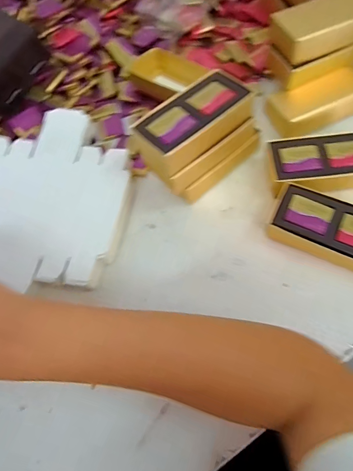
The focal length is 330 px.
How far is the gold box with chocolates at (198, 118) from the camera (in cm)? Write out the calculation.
Edges: (144, 163), (247, 86)
Physical span ≈ 12.8 cm
Apparent span = sqrt((247 - 144)^2 + (163 - 86)^2) = 129 px
Depth = focal length * physical span / apparent span = 330 * 12.8 / 129 = 32.7 cm
